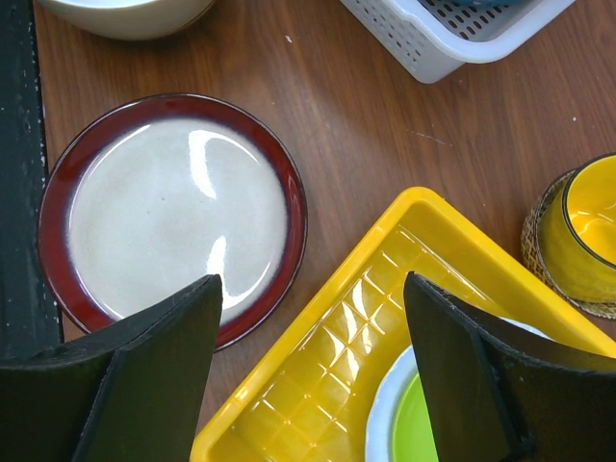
Query: Scanning sideways across the image, starting from which edge, left or right, would the red-rimmed bowl @ (84, 156) turn up later?
Result: right
Query: Would you be wrong to say the white bowl @ (125, 19) is in neither the centre nor the right of the picture?
Result: no
